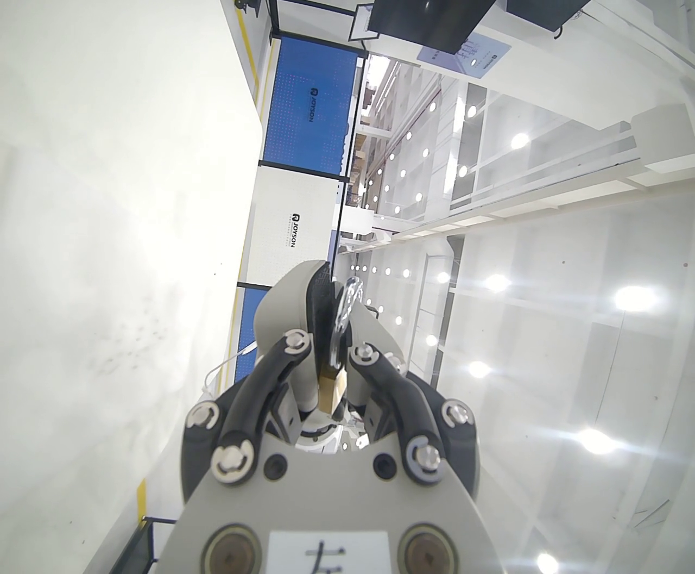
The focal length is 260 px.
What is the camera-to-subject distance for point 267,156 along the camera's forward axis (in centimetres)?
292.7

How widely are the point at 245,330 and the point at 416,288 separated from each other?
7.327 m

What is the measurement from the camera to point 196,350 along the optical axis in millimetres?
435

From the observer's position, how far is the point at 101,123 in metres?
0.159

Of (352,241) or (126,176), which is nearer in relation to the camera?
(126,176)

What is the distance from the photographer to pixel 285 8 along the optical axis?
241.9 centimetres

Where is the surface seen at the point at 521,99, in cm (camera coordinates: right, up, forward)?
(238.3, 242.6, 316.6)

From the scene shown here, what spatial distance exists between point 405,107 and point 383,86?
1075 millimetres

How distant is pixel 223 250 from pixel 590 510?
764.8 centimetres

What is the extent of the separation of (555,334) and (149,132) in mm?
7190

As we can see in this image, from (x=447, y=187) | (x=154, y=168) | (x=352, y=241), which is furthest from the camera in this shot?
(x=352, y=241)

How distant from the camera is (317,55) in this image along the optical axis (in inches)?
109.99

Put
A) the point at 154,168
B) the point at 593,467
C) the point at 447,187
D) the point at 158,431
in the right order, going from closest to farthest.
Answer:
1. the point at 154,168
2. the point at 158,431
3. the point at 593,467
4. the point at 447,187

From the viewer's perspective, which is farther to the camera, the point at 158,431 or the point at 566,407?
the point at 566,407

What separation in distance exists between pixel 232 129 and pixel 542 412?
24.653 feet

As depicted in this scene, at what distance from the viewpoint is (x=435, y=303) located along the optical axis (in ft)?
29.035

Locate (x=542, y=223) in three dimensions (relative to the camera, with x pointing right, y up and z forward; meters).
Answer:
(4.771, 1.474, 5.847)

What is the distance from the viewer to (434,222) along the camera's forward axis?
833.8 cm

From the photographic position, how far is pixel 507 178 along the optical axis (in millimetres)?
6201

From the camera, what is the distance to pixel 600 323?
4.616 meters

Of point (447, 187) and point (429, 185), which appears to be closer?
point (447, 187)

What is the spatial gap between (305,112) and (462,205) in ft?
21.222

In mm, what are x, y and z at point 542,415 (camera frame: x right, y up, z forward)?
(4497, -2828, 5432)
